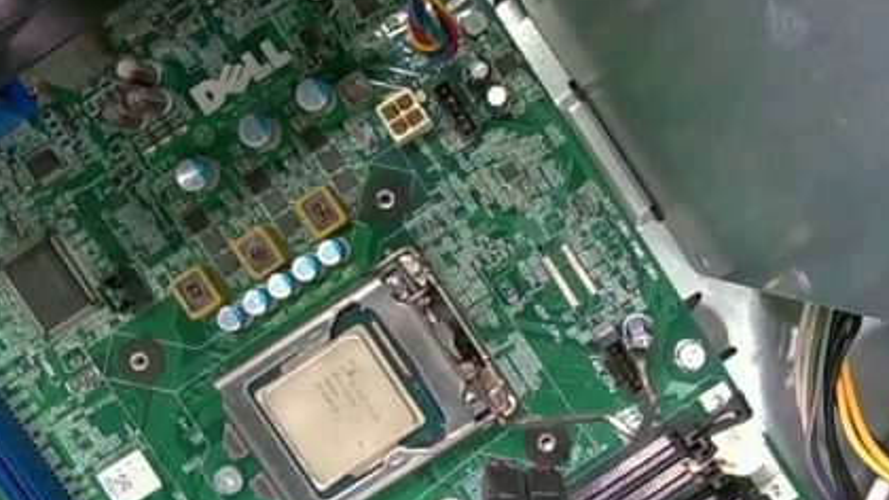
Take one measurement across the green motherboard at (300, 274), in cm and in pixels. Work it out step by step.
Physical size ≈ 15.8 cm
Edges: (39, 446), (555, 108)
Size in the image = √((555 - 39)² + (446 - 108)²) = 617 px
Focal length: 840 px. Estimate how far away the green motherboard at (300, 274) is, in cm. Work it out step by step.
Distance from the camera = focal length · physical size / size in the image = 840 · 15.8 / 617 = 21.5 cm
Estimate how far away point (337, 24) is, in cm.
21.3
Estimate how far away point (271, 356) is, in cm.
21.1
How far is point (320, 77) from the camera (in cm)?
21.4
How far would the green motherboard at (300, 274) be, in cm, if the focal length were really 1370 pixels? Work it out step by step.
Distance from the camera = focal length · physical size / size in the image = 1370 · 15.8 / 617 = 35.1 cm
